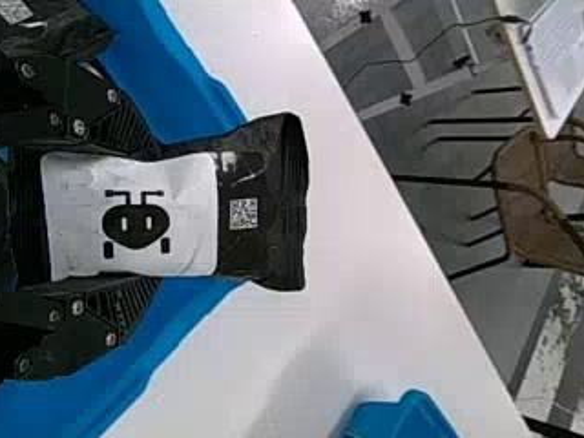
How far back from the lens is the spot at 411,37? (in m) 1.84 meters
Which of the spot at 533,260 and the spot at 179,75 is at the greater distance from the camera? The spot at 533,260
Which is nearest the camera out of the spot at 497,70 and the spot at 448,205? The spot at 448,205
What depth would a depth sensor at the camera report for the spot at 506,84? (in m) 2.36 meters
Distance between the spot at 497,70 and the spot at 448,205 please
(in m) 1.02 meters
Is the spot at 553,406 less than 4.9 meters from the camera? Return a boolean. True
